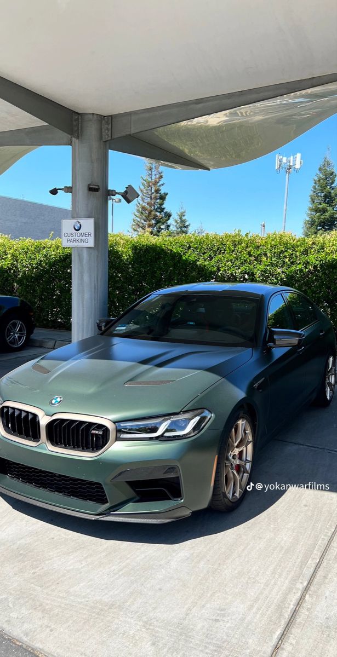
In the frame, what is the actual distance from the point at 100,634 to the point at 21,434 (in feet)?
4.16

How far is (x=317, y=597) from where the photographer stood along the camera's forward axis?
2.42 m

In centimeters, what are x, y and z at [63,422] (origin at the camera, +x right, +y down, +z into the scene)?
(-60, 54, 287)

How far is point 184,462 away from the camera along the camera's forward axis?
8.89ft

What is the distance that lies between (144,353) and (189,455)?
1148mm

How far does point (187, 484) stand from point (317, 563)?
0.82 metres

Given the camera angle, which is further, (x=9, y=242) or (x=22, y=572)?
(x=9, y=242)

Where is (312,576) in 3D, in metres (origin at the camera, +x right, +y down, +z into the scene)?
(0.75, 1.29, 2.58)

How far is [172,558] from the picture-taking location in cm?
272

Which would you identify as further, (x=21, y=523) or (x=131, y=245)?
(x=131, y=245)

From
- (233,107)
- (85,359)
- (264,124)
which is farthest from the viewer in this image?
(264,124)

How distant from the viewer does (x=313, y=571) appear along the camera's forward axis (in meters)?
2.63

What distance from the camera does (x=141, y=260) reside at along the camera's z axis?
1020 cm

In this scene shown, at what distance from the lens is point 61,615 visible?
89.6 inches

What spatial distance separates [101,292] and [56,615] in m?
5.62

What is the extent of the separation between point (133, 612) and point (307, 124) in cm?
791

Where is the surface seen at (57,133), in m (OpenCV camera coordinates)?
(-1.68, -2.96, 7.56)

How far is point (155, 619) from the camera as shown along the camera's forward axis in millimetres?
2246

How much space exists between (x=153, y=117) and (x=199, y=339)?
4.10 m

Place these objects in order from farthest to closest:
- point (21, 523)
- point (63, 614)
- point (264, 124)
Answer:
point (264, 124)
point (21, 523)
point (63, 614)

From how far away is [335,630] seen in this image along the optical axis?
2197 millimetres

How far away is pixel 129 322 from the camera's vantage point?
456 cm
